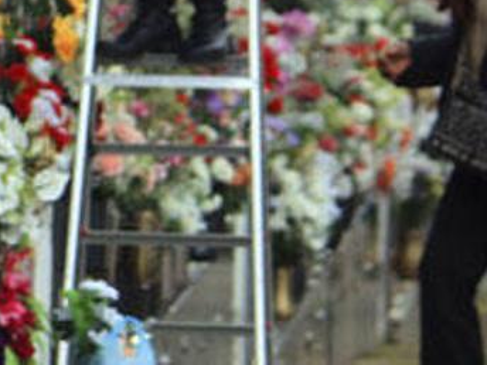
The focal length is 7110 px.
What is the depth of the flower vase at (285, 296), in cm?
3212.0
